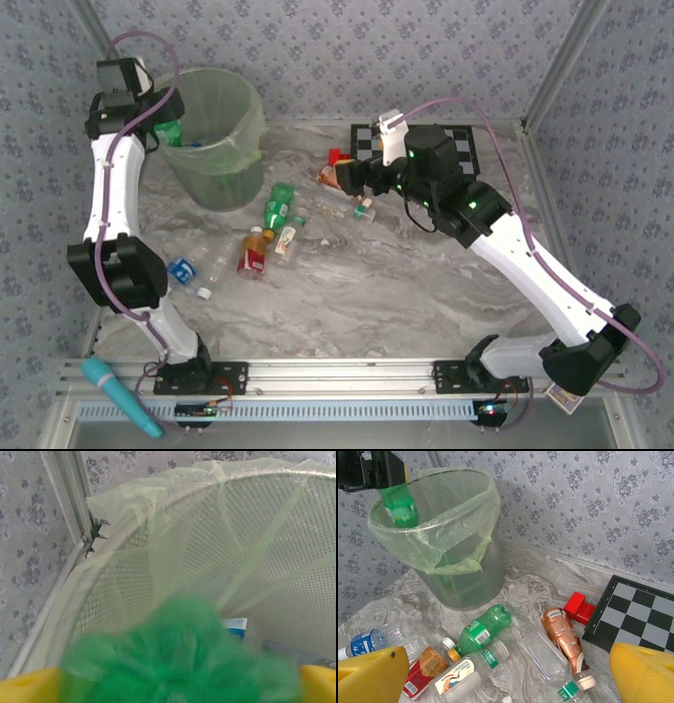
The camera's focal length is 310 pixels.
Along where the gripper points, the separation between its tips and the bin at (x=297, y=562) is 0.165 metres.
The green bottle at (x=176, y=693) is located 0.009 metres from the end effector's fingertips.
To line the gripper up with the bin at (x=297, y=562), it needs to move 0.098 metres to the right.
